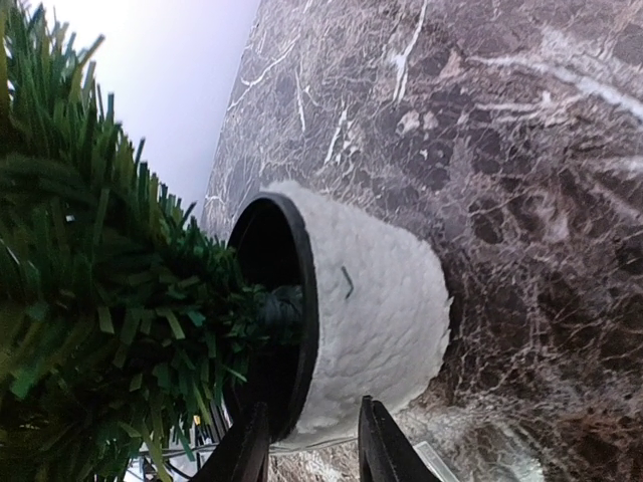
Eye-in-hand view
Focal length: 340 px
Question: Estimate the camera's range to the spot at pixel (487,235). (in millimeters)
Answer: 115 millimeters

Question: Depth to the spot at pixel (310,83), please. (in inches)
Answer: 10.6 inches

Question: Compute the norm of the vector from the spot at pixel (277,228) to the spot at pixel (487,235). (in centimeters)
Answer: 8.6 centimeters

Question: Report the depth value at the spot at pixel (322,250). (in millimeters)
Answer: 98 millimeters

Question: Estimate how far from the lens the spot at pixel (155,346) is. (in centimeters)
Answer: 8.9 centimeters

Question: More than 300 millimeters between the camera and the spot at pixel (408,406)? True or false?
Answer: False

